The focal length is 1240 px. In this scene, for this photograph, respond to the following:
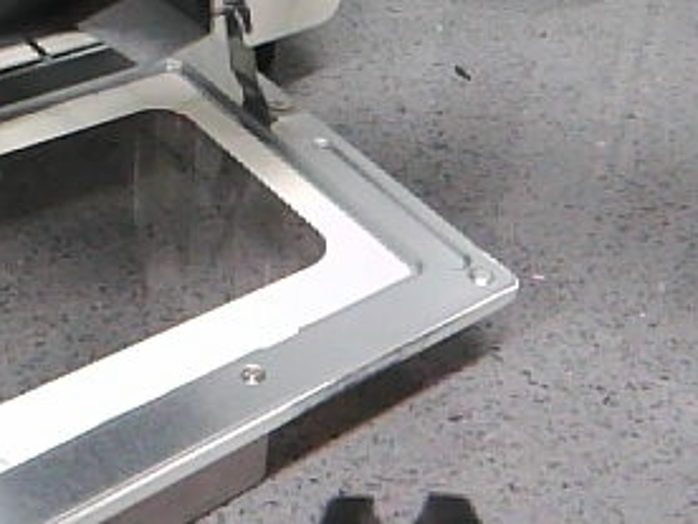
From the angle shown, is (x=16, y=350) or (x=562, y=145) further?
(x=562, y=145)

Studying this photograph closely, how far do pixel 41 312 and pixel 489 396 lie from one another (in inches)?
5.20

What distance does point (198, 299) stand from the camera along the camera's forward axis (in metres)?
0.376

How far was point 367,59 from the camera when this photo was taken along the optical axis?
19.85 inches

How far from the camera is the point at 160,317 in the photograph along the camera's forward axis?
1.211ft

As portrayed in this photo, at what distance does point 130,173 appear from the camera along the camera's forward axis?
420 millimetres

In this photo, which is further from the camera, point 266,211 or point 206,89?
point 206,89

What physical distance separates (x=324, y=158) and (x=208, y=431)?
114 millimetres

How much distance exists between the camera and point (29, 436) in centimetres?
28.9

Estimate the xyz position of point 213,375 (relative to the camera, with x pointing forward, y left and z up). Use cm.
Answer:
(30.5, 3.3, -2.8)

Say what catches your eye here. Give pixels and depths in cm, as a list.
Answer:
- door (99,411): 29.5 cm

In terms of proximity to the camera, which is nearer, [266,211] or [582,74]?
[266,211]

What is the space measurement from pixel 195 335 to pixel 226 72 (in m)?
0.124

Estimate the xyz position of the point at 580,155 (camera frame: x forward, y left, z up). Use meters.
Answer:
(0.459, -0.086, 0.040)

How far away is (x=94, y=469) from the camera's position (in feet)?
0.922

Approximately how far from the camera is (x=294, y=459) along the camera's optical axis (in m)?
0.332

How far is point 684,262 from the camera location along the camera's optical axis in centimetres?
41.2

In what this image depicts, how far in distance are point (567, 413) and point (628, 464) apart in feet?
0.075
